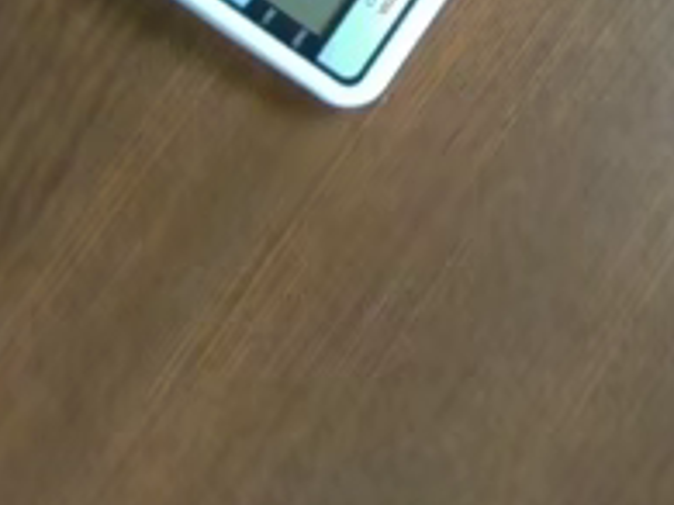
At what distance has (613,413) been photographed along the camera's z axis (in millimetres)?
343

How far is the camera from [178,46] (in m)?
0.338

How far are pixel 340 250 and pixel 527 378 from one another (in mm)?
69

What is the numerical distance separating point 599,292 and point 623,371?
26 mm

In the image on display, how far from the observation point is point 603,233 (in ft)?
1.120

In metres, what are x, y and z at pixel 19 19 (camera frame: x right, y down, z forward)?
(-0.092, -0.069, 0.338)

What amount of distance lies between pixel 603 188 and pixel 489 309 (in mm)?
51

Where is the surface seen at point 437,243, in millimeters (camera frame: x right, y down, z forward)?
(31, -3, 341)

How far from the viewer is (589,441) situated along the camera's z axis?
0.343m

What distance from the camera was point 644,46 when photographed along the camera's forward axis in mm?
340

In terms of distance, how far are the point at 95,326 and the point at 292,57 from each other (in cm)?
9.7

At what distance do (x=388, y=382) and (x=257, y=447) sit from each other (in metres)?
0.043

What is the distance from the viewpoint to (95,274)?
0.340m

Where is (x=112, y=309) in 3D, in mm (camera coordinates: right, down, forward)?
(-64, 16, 340)

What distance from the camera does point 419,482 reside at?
34.3 cm

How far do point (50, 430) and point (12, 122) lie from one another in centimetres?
9.0

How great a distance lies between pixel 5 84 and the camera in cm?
33.8

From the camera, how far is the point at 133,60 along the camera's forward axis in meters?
0.338
